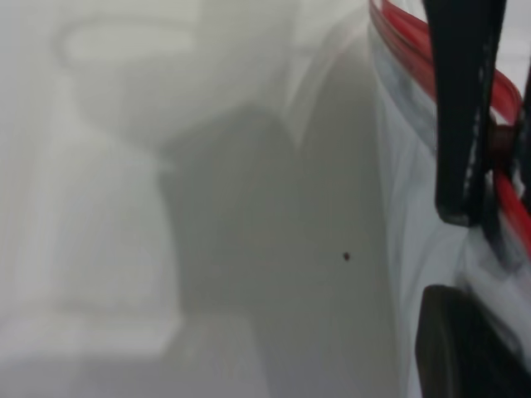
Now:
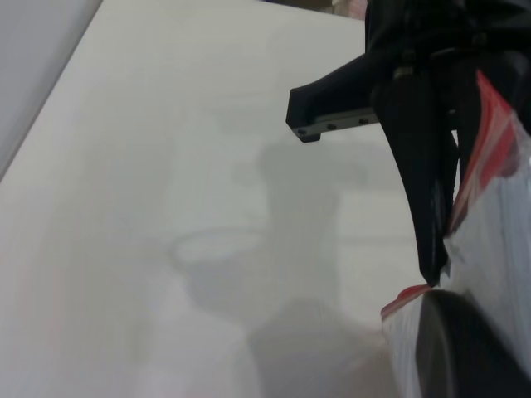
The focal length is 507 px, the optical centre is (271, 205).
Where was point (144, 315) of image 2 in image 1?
out of view
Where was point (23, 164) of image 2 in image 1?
out of view
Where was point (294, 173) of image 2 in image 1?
out of view
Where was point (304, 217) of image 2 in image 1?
out of view
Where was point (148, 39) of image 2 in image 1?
out of view
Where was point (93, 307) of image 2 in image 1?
out of view
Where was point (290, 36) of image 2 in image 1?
out of view
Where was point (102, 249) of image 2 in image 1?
out of view
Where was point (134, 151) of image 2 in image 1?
out of view
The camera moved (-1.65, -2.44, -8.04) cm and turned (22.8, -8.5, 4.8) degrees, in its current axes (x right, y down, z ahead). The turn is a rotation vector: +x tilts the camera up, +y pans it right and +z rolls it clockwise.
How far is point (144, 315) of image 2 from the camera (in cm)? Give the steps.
Same point in image 1: out of view, so can't triangulate
Depth ≈ 33.3 cm
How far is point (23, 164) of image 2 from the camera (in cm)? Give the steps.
Same point in image 1: out of view, so can't triangulate
Depth ≈ 39.4 cm
